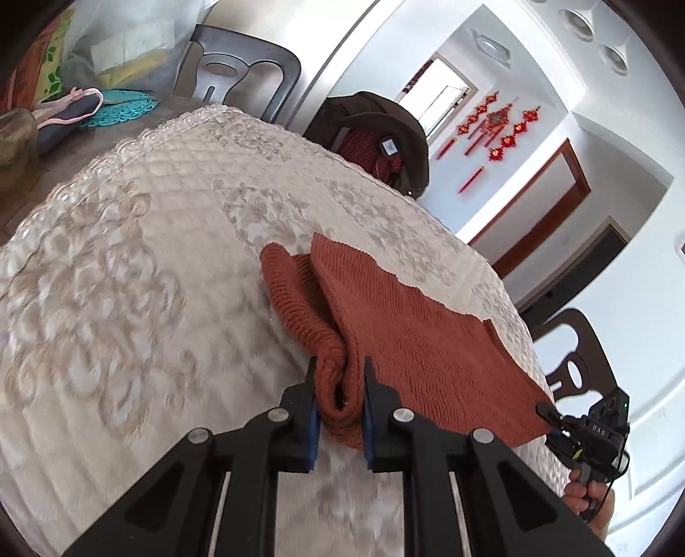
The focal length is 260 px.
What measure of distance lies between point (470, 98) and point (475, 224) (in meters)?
1.982

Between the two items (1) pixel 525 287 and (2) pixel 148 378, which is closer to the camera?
(2) pixel 148 378

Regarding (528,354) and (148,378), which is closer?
(148,378)

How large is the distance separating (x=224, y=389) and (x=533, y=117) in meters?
3.200

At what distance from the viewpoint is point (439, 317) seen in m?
0.278

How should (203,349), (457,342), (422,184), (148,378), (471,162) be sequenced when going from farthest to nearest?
1. (471,162)
2. (422,184)
3. (457,342)
4. (203,349)
5. (148,378)

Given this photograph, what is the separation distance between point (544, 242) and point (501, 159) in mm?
1181

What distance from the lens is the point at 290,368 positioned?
0.171m

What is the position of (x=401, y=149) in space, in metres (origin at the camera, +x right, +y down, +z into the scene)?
(0.274, -0.632, 1.005)

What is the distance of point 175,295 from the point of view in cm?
15.2

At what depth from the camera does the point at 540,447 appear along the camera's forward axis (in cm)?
29.2

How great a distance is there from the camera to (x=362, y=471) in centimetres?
14.7

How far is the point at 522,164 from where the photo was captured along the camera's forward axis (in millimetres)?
1807

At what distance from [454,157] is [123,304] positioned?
3434 mm

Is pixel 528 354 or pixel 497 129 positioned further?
pixel 497 129

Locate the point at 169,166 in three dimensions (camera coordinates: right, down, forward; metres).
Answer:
(-0.183, -0.139, 0.219)

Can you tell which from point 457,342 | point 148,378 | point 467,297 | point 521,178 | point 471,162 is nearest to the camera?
point 148,378

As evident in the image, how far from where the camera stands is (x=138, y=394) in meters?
0.103

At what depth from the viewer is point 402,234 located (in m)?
0.437

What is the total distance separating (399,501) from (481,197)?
272.6 cm

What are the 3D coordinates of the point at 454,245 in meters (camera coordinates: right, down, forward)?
(0.281, -0.122, 0.595)

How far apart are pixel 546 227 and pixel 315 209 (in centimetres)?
331.8

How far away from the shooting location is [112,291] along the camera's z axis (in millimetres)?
123
